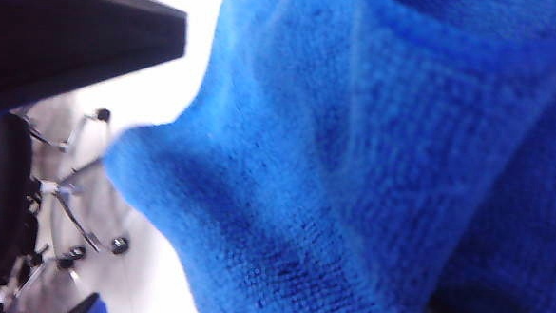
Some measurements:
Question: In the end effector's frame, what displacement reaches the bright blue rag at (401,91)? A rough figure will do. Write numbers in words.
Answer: Three centimetres to the right, then four centimetres up, then three centimetres forward

